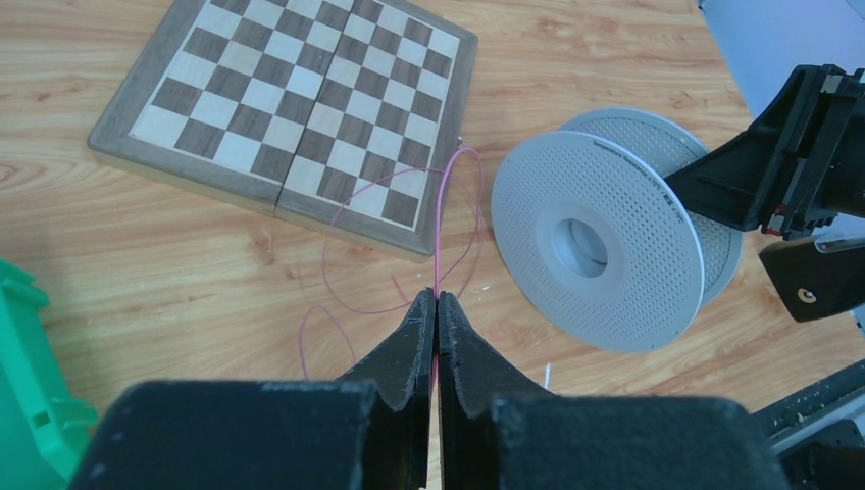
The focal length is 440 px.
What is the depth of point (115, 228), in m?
0.339
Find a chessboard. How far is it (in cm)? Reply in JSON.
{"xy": [296, 97], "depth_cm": 40.3}
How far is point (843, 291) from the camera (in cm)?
53.8
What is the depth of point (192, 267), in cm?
35.0
